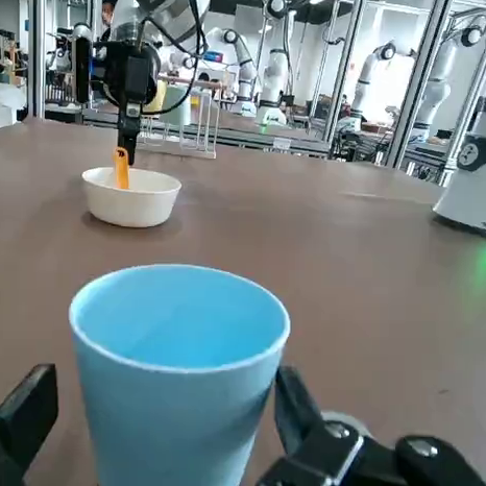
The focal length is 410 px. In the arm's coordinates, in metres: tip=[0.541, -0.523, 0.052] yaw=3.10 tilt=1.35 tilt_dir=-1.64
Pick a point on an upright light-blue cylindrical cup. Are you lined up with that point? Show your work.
Upright light-blue cylindrical cup: at (178, 332)
Where the gripper would land, going straight down: (155, 477)
Gap right in the image ≈ 0.003 m
Gap up in the image ≈ 0.026 m
Image right, in the arm's axes = (cos(yaw), sin(yaw)) = (cos(3.10), sin(3.10)) = (-0.999, 0.042)
Image up, in the arm's axes = (-sin(yaw), cos(yaw)) = (-0.042, -0.999)
Move = gap right × image right + gap up × image up = 0.003 × (-0.999, 0.042) + 0.026 × (-0.042, -0.999) = (-0.004, -0.026) m
New position = tip + move = (0.541, -0.523) + (-0.004, -0.026) = (0.537, -0.549) m
Length of the move = √((-0.004)² + (-0.026)²) = 0.026 m
Lined up (within 0.02 m)? 0.026 ≥ 0.02, so no
